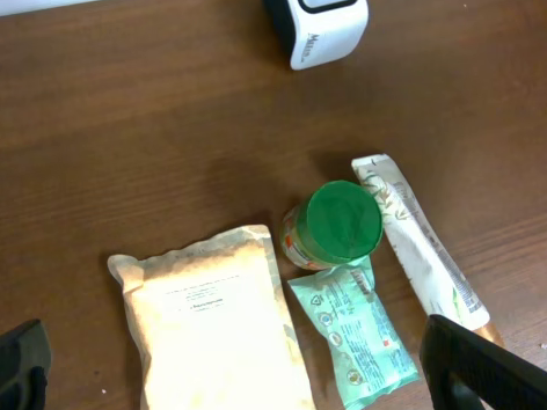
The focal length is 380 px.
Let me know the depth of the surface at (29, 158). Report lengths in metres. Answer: The surface at (29, 158) sits about 0.337 metres away.
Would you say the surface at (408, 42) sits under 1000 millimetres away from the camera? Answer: Yes
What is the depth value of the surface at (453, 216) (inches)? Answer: I'd say 17.2 inches.
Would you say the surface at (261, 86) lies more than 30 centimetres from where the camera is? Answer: Yes
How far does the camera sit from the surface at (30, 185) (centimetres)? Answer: Its depth is about 33.1 centimetres.
